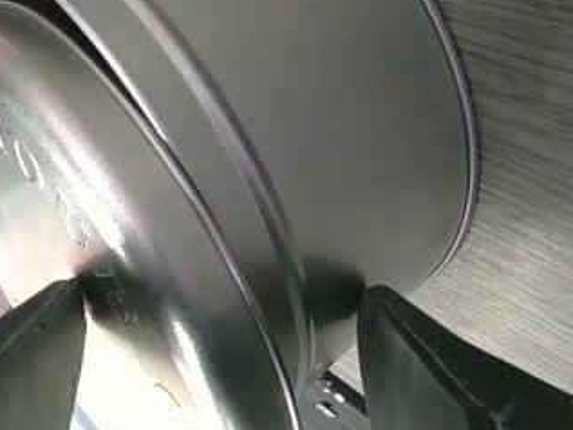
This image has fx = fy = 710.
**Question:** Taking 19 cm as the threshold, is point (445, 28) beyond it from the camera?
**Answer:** no

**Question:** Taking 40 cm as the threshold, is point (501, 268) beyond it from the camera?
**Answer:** no

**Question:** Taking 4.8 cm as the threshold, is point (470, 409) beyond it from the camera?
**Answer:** yes

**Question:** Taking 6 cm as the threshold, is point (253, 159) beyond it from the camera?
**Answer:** yes

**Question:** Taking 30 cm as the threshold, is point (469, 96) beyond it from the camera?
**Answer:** no

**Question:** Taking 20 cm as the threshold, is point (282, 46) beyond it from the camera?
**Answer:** no

